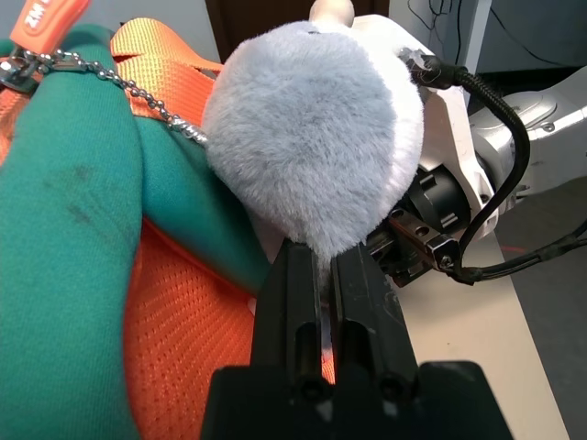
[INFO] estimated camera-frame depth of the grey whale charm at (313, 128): 8.9 cm
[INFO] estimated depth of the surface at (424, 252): 15.7 cm
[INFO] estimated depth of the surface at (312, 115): 8.9 cm
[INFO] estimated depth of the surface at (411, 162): 9.7 cm
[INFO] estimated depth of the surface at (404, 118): 9.3 cm
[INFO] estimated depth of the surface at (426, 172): 18.5 cm
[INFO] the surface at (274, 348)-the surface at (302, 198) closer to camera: the surface at (274, 348)
